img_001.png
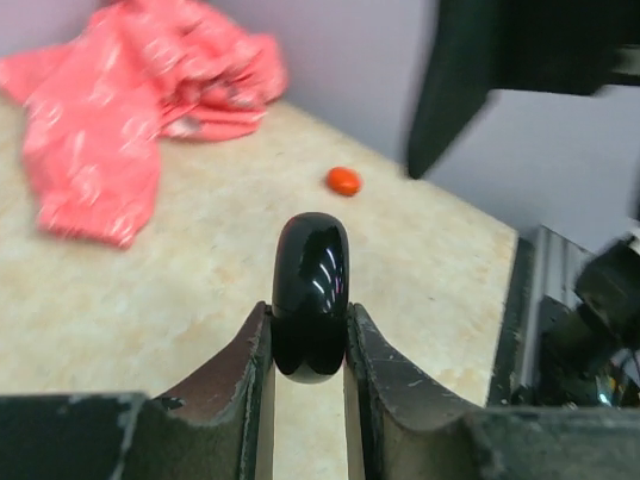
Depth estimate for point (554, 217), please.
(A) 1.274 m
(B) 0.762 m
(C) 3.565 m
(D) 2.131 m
B
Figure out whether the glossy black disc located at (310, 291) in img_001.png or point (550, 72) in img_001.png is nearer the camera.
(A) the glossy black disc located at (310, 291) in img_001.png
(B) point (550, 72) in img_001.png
A
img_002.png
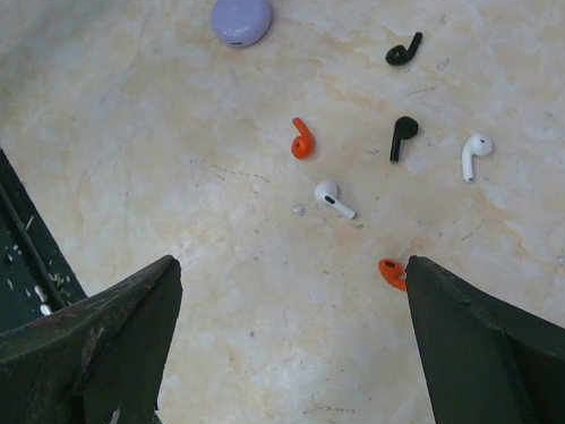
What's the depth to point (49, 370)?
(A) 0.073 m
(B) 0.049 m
A
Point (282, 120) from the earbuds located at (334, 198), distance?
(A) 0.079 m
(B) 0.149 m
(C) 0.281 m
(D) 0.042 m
A
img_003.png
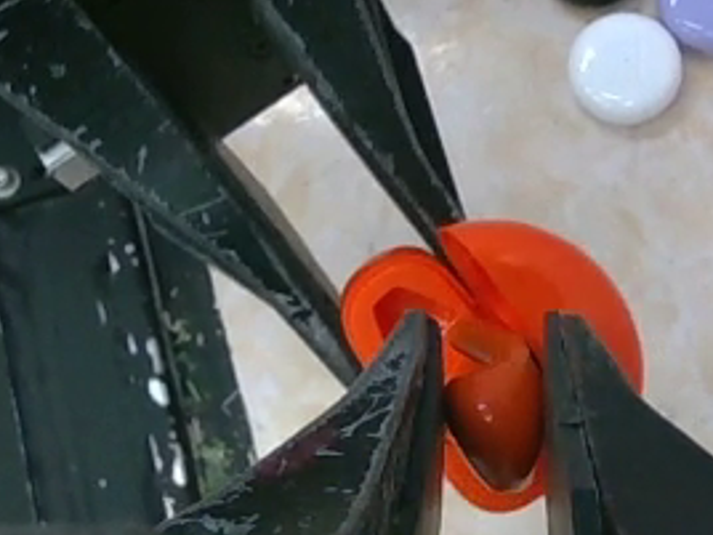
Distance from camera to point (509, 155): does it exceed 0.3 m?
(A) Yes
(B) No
A
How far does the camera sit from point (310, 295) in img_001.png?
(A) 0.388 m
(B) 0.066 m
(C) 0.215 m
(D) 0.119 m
D
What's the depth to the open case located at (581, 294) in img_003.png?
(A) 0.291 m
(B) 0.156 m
B
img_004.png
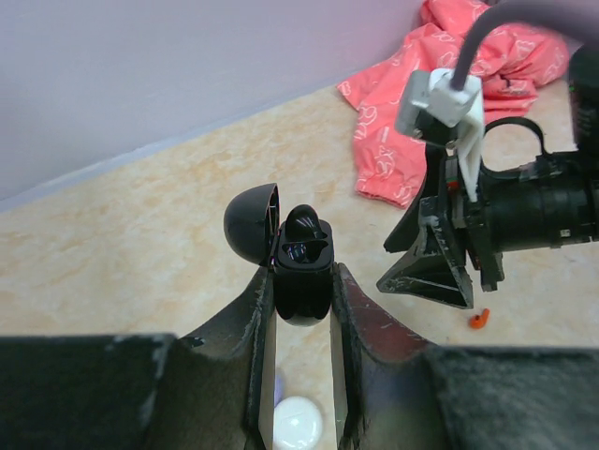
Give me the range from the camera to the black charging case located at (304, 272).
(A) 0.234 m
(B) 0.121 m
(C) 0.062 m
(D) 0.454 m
B
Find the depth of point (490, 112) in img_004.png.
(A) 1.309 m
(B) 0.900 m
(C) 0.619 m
C
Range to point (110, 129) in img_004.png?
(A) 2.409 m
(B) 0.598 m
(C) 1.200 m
B
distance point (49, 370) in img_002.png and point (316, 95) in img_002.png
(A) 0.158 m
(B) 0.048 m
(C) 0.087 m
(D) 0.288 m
D
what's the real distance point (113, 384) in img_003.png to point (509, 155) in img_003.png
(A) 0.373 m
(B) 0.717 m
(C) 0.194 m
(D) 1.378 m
C
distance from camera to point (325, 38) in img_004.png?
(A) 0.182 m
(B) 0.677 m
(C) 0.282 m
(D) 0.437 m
B
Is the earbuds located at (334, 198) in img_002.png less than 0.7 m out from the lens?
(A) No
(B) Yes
B
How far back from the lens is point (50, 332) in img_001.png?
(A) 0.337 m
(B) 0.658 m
A
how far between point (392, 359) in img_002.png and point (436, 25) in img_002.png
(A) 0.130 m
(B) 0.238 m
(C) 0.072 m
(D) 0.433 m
B
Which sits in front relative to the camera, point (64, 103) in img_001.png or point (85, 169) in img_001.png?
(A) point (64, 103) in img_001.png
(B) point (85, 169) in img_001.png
B
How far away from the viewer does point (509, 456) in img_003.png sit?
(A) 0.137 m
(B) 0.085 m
A
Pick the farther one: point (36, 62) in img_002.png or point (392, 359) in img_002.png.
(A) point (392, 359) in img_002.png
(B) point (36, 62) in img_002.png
B
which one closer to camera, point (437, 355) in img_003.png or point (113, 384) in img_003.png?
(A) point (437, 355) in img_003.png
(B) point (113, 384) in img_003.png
A
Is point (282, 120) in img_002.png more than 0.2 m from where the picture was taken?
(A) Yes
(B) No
A
